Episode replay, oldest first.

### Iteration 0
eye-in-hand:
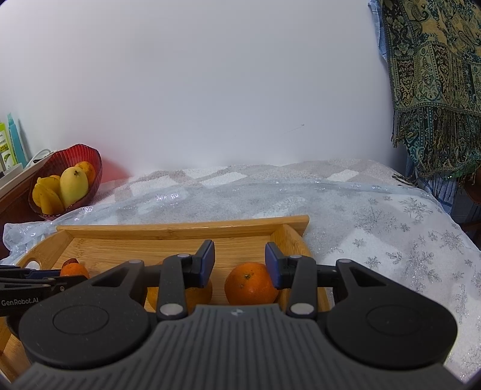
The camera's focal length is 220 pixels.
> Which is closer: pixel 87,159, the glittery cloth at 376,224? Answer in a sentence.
Of the glittery cloth at 376,224 and pixel 87,159, the one nearer the lens is the glittery cloth at 376,224.

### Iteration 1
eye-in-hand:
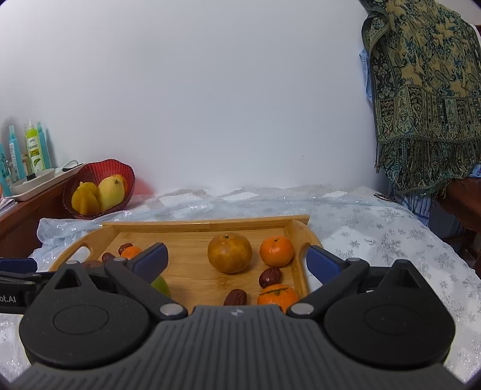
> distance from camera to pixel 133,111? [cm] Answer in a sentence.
The z-distance from the camera to pixel 133,111 is 59.8 cm.
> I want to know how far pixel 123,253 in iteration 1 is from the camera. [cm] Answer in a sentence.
From where the picture was taken, pixel 123,253 in iteration 1 is about 27.3 cm away.

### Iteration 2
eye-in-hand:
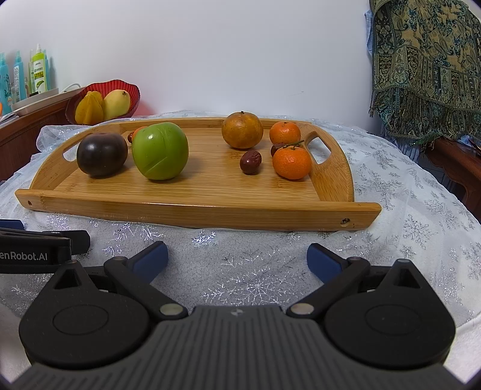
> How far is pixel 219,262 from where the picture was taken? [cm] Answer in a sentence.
The depth of pixel 219,262 is 14.9 cm.
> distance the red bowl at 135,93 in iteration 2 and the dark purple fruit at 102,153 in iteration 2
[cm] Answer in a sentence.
distance from the red bowl at 135,93 in iteration 2 to the dark purple fruit at 102,153 in iteration 2 is roughly 42.8 cm
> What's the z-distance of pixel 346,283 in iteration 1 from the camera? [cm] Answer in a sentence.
In camera coordinates, pixel 346,283 in iteration 1 has a depth of 6.9 cm.
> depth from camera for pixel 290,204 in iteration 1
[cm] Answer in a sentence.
In camera coordinates, pixel 290,204 in iteration 1 has a depth of 46.3 cm.
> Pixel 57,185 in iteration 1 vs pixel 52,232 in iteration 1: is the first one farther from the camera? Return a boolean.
true
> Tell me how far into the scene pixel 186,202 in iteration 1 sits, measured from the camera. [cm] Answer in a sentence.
From the lens, pixel 186,202 in iteration 1 is about 55.2 cm away.
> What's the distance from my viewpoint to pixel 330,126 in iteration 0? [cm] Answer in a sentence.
The distance from the camera to pixel 330,126 in iteration 0 is 48.2 cm.
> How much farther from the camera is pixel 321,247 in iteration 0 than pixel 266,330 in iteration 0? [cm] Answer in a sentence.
The depth of pixel 321,247 in iteration 0 minus the depth of pixel 266,330 in iteration 0 comes out to 18.0 cm.
